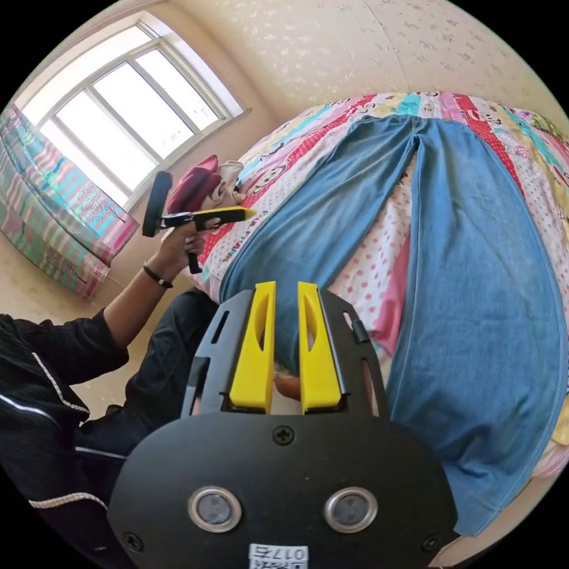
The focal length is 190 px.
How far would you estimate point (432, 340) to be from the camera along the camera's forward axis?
173 mm

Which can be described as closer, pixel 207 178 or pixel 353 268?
pixel 353 268

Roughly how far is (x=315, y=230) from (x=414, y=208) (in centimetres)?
20.4

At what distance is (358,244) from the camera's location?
1.003 feet

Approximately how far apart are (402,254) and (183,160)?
6.053 ft

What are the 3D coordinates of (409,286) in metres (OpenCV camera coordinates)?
(0.169, 0.001, 0.220)

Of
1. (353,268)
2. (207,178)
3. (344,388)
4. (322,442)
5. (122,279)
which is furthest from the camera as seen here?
(122,279)

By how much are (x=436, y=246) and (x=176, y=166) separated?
1.863 m

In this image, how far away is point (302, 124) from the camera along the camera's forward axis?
3.541ft

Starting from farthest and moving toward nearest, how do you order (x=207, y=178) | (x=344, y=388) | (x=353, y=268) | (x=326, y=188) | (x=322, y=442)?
(x=207, y=178) > (x=326, y=188) > (x=353, y=268) > (x=344, y=388) > (x=322, y=442)

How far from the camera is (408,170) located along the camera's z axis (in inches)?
14.17

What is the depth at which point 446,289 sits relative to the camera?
0.192 m

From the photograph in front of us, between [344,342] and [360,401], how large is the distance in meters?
0.027

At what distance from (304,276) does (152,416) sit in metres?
0.468

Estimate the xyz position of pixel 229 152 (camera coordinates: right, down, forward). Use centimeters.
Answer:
(-54.0, -131.3, 154.4)

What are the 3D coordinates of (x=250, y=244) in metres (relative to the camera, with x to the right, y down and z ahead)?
(-0.087, -0.103, 0.465)

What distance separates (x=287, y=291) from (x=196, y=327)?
1.091 ft

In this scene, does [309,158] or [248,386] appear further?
[309,158]

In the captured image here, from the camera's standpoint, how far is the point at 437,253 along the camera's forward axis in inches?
8.84

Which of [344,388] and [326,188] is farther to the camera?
[326,188]

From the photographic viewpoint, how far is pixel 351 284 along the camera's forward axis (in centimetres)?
27.3

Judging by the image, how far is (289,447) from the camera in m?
0.040

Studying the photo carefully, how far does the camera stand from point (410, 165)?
36.8 cm
